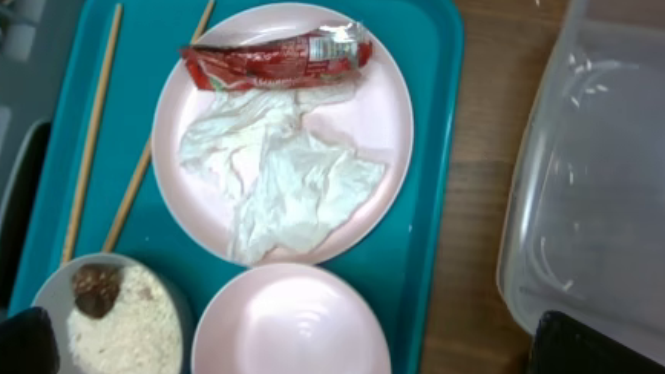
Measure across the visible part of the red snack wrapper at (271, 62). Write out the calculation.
Real span ≈ 13.1 cm
Edges: (192, 75), (370, 48)
Span in the image = √((370 - 192)² + (75 - 48)²) = 180 px
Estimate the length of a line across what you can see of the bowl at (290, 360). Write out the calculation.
Real span ≈ 11.6 cm
Edges: (193, 347), (386, 347)
Span in the image = 386 - 193 = 193 px
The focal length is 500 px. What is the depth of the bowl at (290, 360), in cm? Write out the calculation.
Depth = focal length · real span / span in the image = 500 · 11.6 / 193 = 30.1 cm
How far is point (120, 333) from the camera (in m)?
0.353
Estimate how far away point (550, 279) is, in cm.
29.9
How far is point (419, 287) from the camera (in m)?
0.310
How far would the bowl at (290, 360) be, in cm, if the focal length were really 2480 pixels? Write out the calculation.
Depth = focal length · real span / span in the image = 2480 · 11.6 / 193 = 149.1 cm
